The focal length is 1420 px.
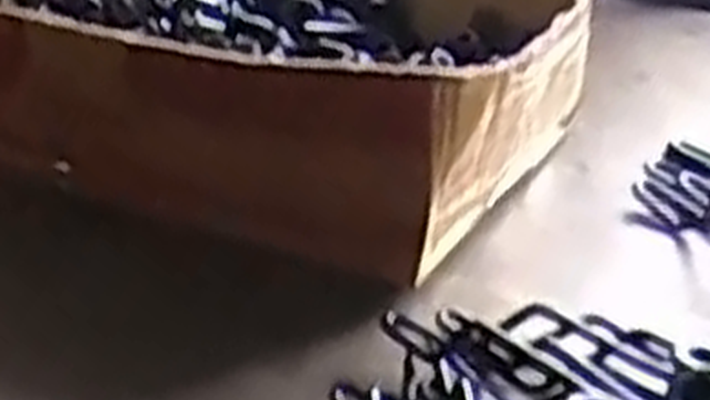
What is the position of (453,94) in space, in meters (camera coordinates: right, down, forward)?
(0.052, -0.056, 0.772)

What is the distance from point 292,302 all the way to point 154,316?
81mm

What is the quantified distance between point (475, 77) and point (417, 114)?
0.143ft

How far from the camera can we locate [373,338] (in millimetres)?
753

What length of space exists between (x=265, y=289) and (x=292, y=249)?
2.9 cm

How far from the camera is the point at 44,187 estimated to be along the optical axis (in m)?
0.82

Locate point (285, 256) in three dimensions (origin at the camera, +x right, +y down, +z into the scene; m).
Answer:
(-0.040, 0.033, 0.819)

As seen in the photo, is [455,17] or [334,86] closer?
[334,86]

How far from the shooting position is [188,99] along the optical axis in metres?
0.79

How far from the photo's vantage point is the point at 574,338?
705 millimetres

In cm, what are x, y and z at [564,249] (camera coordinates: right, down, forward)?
(12.9, 3.1, 90.6)

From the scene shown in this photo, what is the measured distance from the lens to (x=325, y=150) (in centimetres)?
78.3

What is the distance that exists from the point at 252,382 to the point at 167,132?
0.15 m

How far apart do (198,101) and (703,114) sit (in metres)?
0.45

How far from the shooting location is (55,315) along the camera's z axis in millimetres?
809

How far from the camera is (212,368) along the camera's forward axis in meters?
0.82

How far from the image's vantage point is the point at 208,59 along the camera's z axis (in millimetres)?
787

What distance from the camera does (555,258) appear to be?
89.2cm

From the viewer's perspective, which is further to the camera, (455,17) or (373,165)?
(455,17)

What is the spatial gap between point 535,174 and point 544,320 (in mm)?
274
